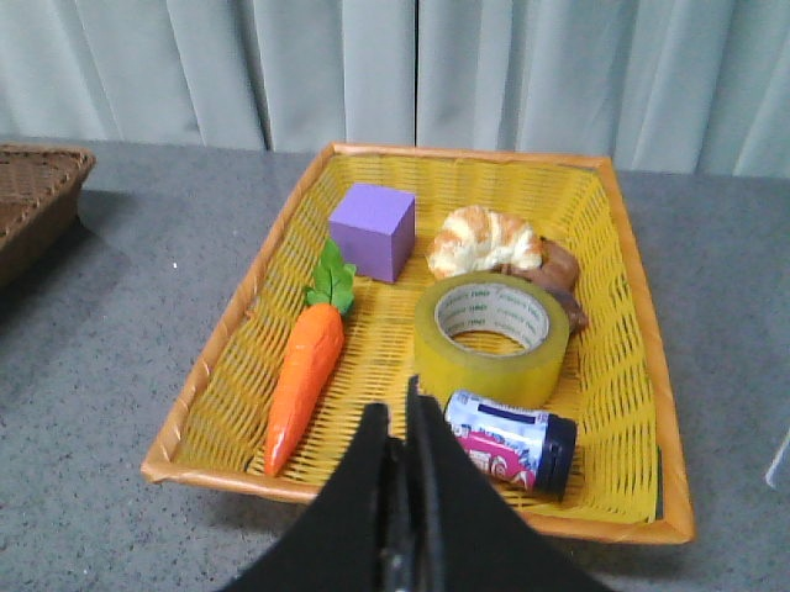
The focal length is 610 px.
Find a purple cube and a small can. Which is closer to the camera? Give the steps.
Purple cube: pixel (372, 231), depth ~ 50.4 cm
Small can: pixel (510, 442), depth ~ 35.7 cm
Comparison: 35.7 < 50.4
Answer: small can
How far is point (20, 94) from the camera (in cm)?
80.7
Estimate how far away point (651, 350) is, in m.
0.395
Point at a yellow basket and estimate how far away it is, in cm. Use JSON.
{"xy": [235, 323], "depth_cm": 43.3}
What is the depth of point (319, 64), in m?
0.722
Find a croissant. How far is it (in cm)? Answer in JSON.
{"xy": [486, 241], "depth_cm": 51.9}
